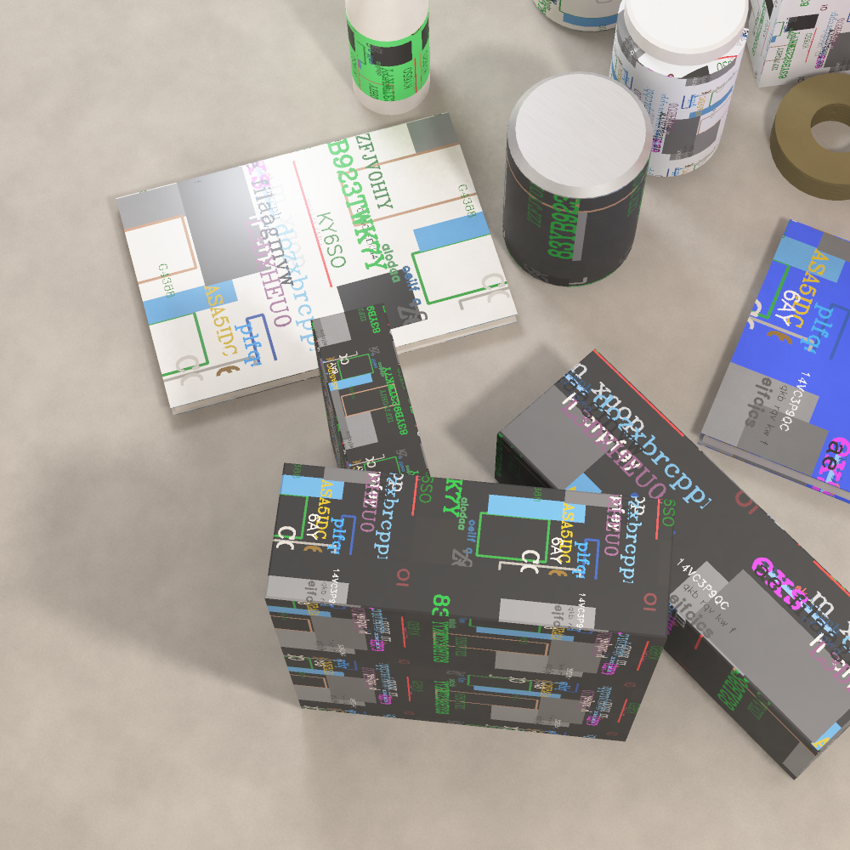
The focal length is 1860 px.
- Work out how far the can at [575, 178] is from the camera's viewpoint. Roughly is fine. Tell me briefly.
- 933 millimeters from the camera.
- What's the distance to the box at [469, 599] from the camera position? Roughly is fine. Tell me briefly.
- Approximately 760 millimeters.
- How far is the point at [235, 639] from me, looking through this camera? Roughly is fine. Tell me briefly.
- The depth is 960 millimeters.
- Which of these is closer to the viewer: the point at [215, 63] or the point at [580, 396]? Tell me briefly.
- the point at [580, 396]
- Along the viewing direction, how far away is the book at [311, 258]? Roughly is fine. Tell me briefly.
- Close to 1029 millimeters.
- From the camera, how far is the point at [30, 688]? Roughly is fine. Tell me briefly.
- It's about 952 millimeters away.
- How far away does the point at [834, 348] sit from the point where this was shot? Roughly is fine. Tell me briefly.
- Somewhere near 999 millimeters.
